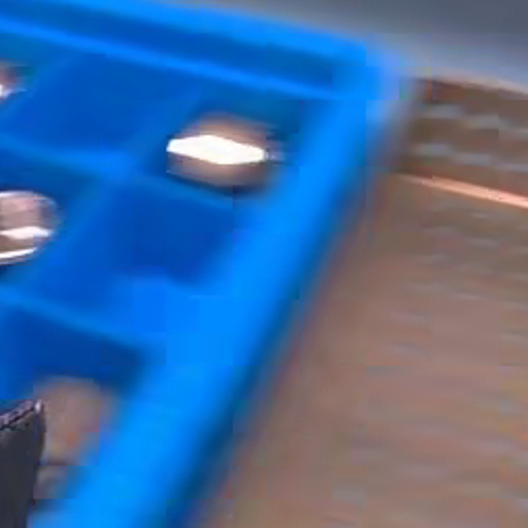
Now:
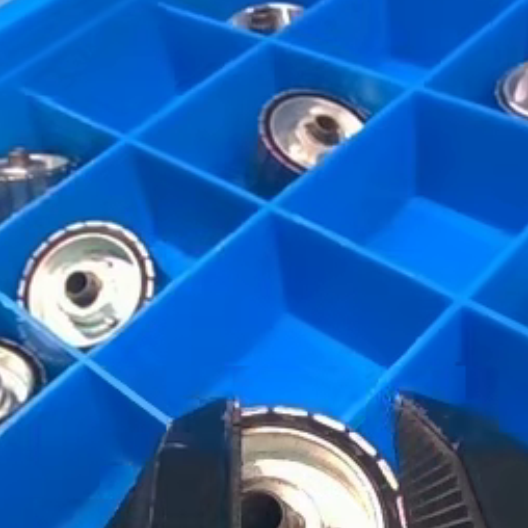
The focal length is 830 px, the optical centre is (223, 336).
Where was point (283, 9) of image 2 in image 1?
out of view
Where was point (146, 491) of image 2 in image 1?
on the gripper
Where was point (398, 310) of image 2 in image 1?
out of view
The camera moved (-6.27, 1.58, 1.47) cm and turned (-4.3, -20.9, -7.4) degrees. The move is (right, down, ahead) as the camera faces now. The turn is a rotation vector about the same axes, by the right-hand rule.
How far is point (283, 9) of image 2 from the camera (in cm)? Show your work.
In image 1: out of view, so can't triangulate
Depth ≈ 26.0 cm
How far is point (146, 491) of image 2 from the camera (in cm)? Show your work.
In image 1: it moves with the camera, so can't triangulate
Depth ≈ 8.1 cm
